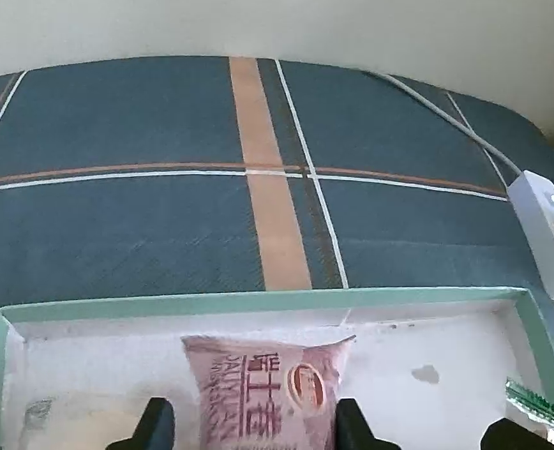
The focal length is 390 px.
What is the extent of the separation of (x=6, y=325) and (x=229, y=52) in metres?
0.30

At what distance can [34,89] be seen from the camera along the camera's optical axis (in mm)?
275

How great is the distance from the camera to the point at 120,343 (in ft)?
0.53

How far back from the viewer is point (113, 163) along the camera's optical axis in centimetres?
23.4

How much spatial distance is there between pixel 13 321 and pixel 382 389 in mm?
178

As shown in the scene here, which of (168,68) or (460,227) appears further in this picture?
(168,68)

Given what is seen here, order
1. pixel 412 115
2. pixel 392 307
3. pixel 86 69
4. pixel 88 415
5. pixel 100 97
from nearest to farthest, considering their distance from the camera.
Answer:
pixel 88 415 → pixel 392 307 → pixel 100 97 → pixel 86 69 → pixel 412 115

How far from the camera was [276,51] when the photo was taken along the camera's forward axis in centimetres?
35.4

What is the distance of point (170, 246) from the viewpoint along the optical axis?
0.671ft

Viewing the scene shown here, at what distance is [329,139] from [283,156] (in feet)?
0.15

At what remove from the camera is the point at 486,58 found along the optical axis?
0.39m

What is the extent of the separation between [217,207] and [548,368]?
223 millimetres

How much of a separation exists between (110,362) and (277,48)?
314 mm

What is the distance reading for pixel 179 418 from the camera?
0.15 m

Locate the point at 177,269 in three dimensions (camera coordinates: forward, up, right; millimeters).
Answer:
(197, -22, -51)

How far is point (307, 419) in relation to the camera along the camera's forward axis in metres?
0.10

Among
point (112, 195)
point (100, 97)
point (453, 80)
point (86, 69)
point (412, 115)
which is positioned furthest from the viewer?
point (453, 80)

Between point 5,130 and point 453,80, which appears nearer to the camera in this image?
point 5,130

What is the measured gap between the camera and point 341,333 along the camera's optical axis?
19.1 centimetres

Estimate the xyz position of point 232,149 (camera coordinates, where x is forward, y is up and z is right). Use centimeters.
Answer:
(26.2, 5.2, -3.0)

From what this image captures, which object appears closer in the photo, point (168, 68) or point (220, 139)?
point (220, 139)

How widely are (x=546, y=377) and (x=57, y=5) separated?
454 millimetres

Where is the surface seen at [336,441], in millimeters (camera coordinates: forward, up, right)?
(96, -59, 18)
